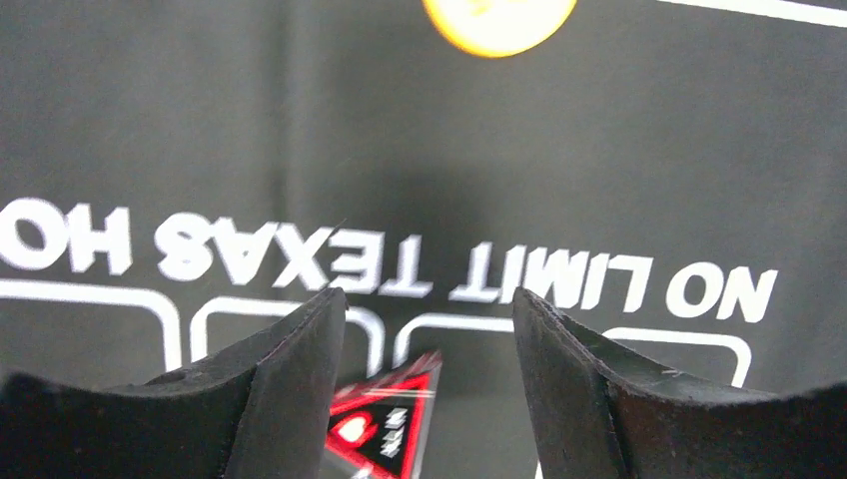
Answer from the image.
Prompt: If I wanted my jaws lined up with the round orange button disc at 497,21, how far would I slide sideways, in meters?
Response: right 0.024

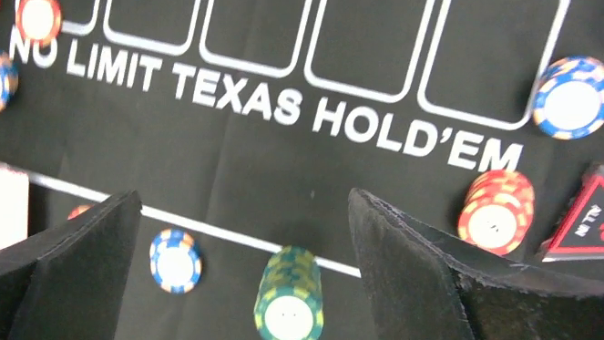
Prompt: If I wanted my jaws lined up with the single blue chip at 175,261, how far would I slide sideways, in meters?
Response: left 0.053

